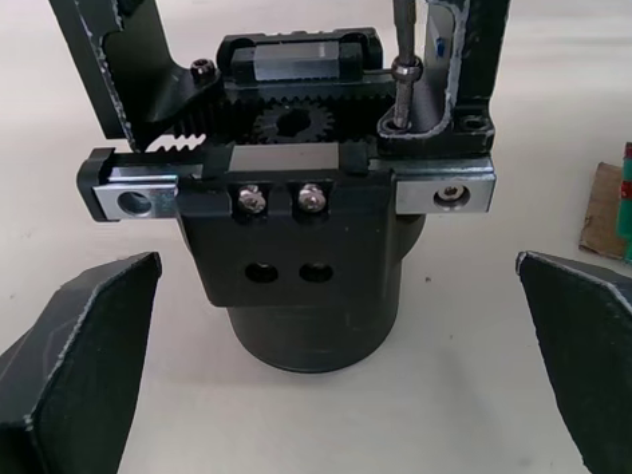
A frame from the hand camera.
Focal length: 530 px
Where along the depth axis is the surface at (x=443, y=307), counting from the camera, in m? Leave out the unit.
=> 0.148
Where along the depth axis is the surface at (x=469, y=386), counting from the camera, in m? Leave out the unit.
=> 0.131
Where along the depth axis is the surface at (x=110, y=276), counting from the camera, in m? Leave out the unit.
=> 0.080
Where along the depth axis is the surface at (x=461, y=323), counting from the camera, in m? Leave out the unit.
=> 0.144
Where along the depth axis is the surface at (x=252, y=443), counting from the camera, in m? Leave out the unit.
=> 0.124
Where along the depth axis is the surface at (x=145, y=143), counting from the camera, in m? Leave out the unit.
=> 0.100
